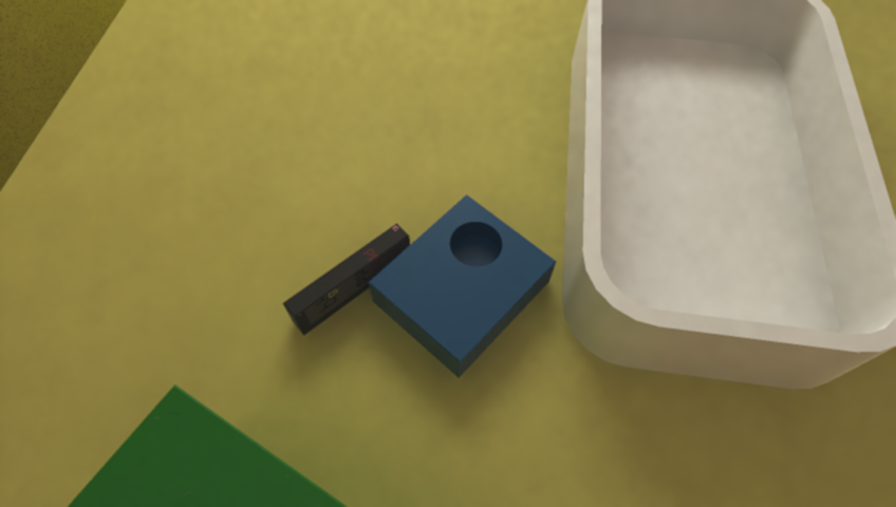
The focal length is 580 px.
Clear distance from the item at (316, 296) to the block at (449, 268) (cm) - 0.4 cm
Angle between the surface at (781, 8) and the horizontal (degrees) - 90°
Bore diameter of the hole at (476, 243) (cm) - 2.9 cm
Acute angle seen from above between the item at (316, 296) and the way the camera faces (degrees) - 47°
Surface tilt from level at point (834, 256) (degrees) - 90°
